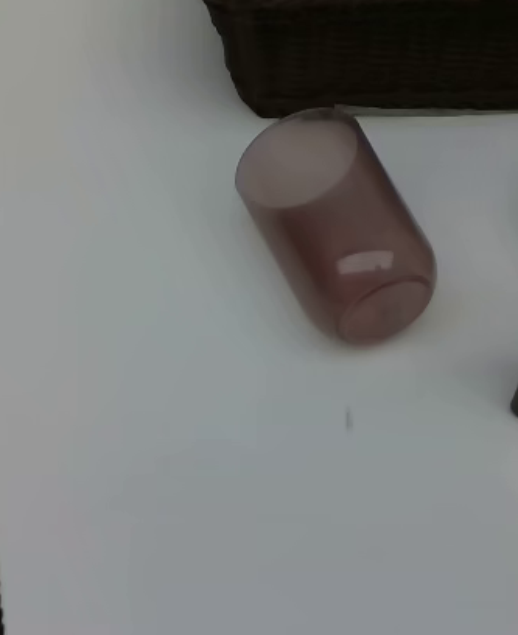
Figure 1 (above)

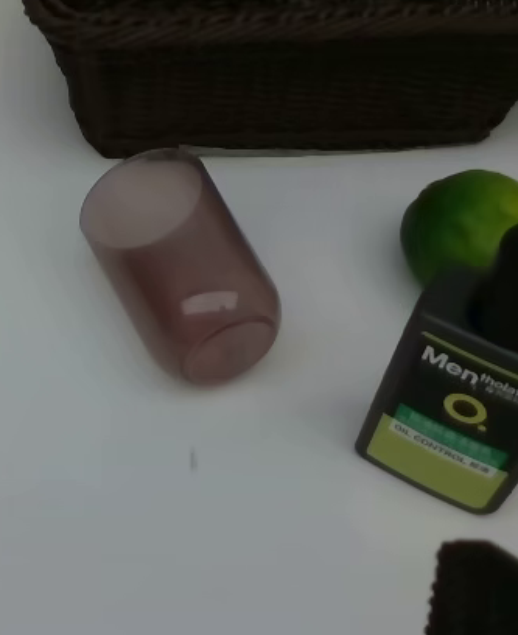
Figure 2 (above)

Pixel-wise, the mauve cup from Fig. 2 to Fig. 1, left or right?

right

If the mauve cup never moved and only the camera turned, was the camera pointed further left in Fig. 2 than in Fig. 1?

no

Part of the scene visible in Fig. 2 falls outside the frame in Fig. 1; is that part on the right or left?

right

